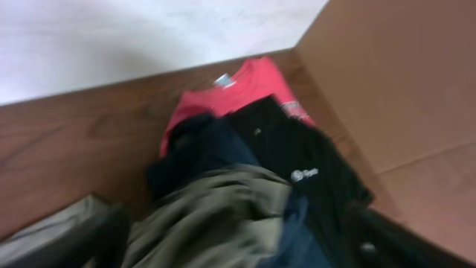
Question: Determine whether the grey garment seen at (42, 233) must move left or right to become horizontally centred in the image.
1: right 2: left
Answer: 1

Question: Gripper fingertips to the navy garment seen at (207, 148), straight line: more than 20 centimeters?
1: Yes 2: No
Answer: 1

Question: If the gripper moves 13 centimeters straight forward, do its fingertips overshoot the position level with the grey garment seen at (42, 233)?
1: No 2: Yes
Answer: 1

